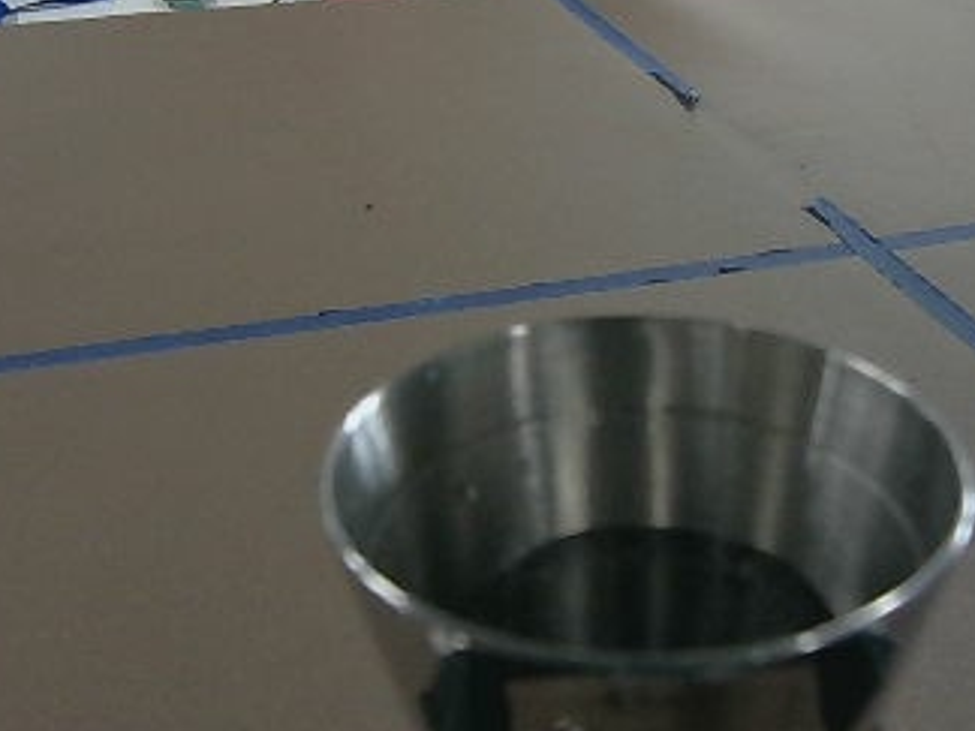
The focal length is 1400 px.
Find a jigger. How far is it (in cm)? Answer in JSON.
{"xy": [648, 545], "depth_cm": 12.3}
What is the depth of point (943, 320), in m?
0.39
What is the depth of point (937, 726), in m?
0.24
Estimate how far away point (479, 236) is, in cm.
45.2
